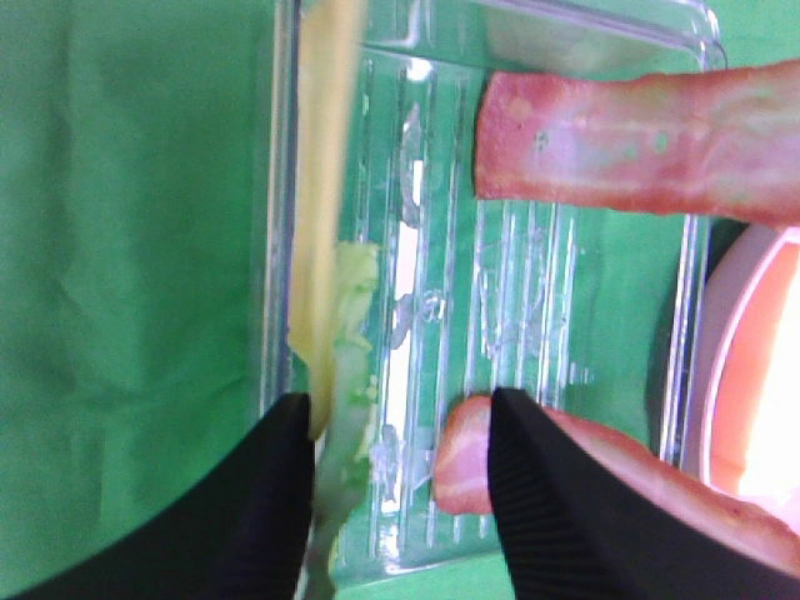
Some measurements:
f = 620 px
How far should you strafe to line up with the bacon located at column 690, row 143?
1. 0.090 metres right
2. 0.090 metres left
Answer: 1.
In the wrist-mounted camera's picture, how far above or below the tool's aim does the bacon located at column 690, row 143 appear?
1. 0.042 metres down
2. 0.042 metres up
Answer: 2.
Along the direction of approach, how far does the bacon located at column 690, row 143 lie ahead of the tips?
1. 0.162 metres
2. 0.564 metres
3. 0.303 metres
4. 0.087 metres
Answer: 4.
